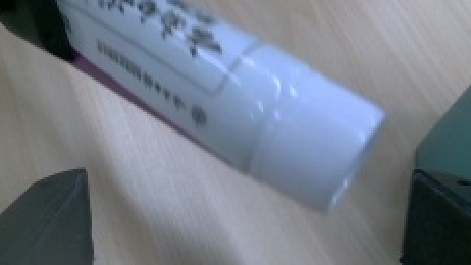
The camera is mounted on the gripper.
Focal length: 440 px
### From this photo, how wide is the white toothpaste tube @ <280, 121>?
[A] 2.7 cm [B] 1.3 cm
A

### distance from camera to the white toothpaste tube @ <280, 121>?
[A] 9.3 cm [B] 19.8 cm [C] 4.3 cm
A

